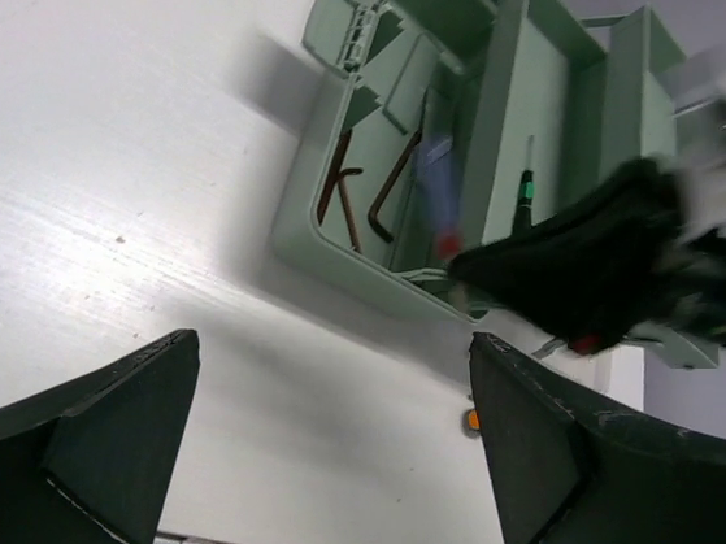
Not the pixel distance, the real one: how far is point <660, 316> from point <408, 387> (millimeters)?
Roughly 334 millimeters in a straight line.

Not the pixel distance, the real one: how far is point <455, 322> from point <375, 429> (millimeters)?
Roughly 175 millimeters in a straight line.

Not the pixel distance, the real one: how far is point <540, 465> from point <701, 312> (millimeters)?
Roughly 219 millimeters in a straight line.

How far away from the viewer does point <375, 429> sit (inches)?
Maybe 20.9 inches.

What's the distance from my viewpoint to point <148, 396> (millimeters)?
Close to 113 millimeters.

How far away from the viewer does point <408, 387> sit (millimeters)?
About 568 millimeters from the camera.

